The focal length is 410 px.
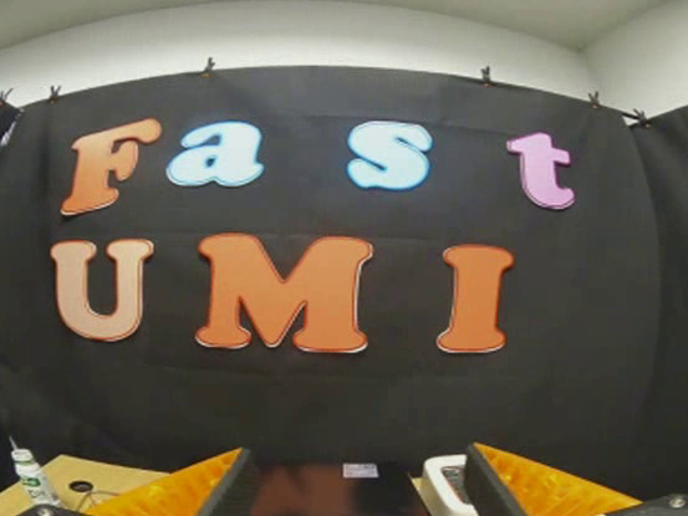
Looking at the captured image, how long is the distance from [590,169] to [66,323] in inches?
53.99

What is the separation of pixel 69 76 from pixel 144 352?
1701 mm

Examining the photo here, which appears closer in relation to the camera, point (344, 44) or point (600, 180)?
point (600, 180)

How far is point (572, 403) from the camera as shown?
78.4cm

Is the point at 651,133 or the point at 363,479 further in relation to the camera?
the point at 651,133

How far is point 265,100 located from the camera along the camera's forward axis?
0.876 meters

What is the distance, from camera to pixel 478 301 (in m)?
0.817

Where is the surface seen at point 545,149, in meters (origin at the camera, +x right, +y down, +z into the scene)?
(0.491, -0.326, 0.895)

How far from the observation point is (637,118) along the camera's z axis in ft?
3.074

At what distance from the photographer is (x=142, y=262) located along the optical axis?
2.670ft

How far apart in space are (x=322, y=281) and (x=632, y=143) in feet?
3.294

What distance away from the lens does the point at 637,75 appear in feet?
4.670

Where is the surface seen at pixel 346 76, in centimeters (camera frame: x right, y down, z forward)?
(0.1, -50.9, 89.7)

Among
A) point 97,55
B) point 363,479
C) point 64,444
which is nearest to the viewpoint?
point 363,479

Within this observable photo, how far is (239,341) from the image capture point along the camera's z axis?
789 mm

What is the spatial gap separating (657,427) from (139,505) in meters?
1.162

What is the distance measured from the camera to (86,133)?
0.864 m

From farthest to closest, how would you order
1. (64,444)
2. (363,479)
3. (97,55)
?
(97,55) > (64,444) > (363,479)

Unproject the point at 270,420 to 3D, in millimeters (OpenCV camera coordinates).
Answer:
(-156, 381, 768)

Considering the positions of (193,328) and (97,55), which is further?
(97,55)

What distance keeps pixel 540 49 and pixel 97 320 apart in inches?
92.98

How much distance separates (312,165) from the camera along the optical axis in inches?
33.56

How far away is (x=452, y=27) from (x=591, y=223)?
1.494 m
